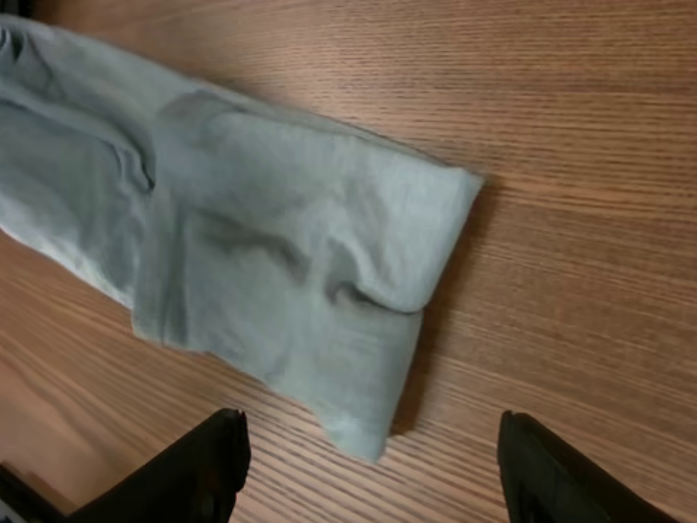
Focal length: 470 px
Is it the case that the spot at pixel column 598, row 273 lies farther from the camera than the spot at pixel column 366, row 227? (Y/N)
N
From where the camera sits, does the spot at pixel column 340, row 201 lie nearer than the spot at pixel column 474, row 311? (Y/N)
N
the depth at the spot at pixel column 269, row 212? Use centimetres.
approx. 29.5 centimeters
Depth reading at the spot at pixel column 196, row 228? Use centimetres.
approx. 32.4 centimeters
